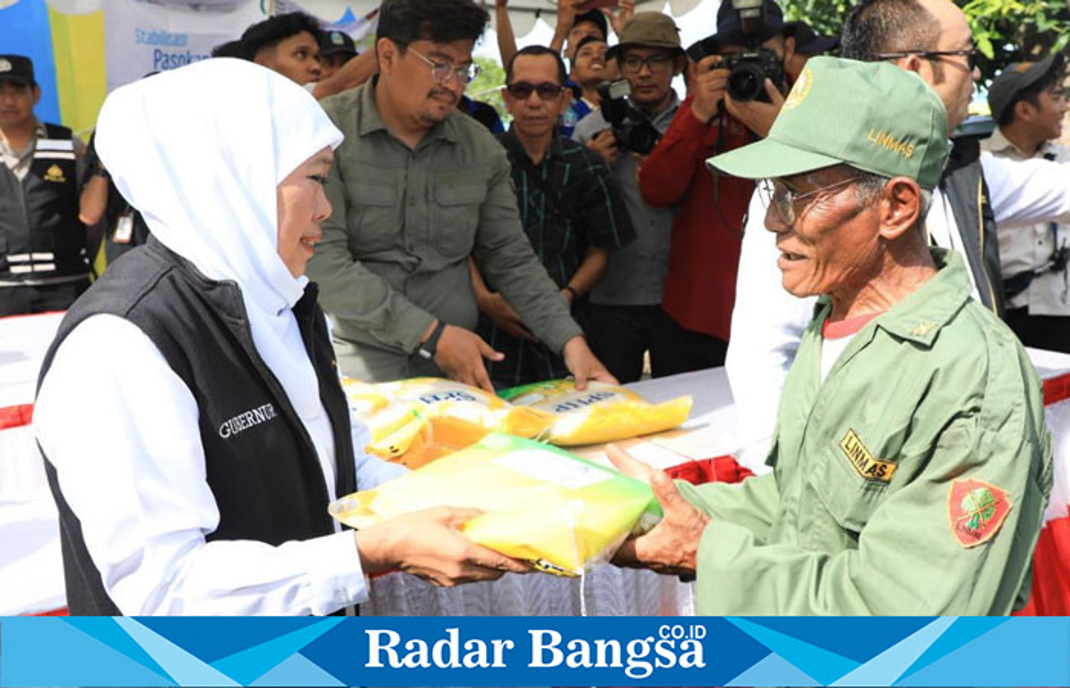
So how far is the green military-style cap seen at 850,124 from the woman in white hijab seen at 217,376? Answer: 74 cm.
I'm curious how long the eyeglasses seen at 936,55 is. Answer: 15 cm.
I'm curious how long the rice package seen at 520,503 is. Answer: 38 cm.
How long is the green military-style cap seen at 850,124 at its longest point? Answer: 27 cm.
